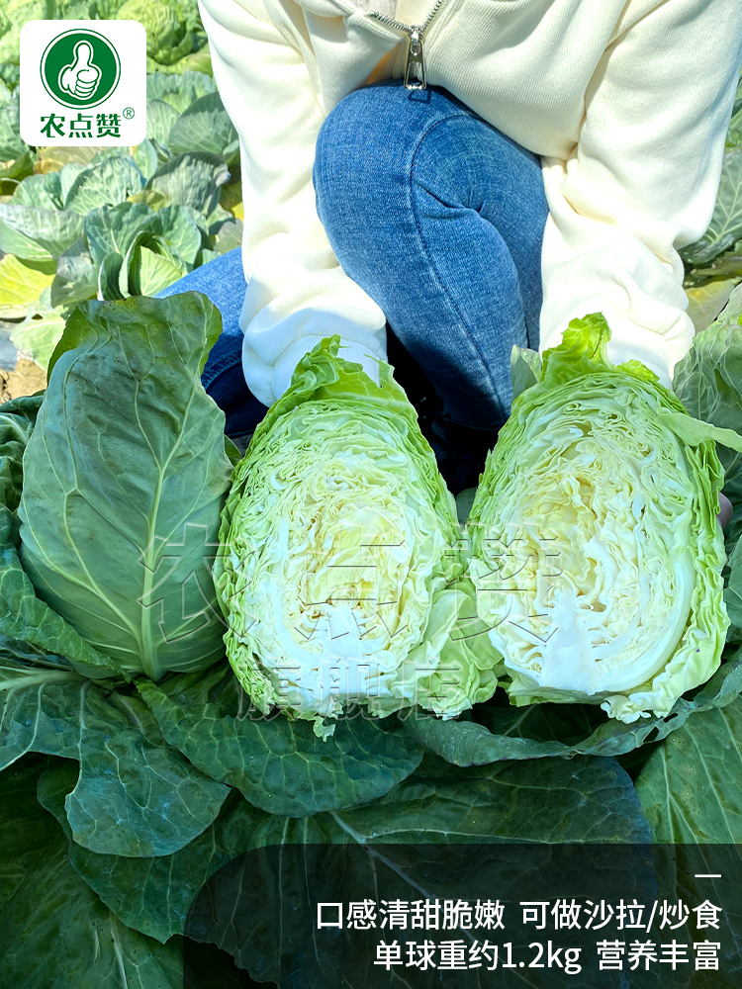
The zipper pull width?
roughly 0.010 metres
Estimate the true distance between the halved cabbage near [347, 556] and the zipper pull near [415, 61].
roughly 0.342 metres
Tell which of the halved cabbage near [347, 556] and the zipper pull is physically bigger.
the halved cabbage
Not the length, the width: how wide is the halved cabbage near [347, 556]?
roughly 0.141 metres
what is distance of the zipper pull to the camera
roughly 0.746 metres
What's the camera's distance to the halved cabbage near [347, 556]?
roughly 0.636 metres
